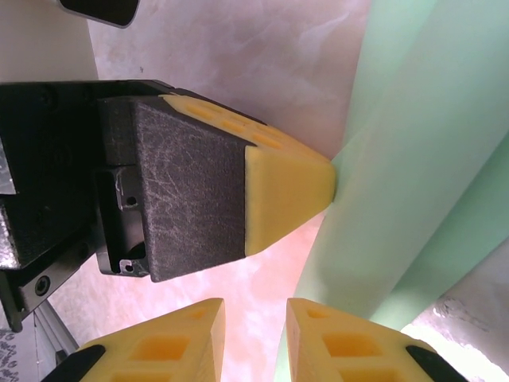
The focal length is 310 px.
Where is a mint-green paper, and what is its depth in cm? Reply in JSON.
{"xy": [435, 122], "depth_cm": 9.2}
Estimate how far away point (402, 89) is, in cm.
9.8
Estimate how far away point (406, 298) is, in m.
0.102
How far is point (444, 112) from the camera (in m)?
0.090
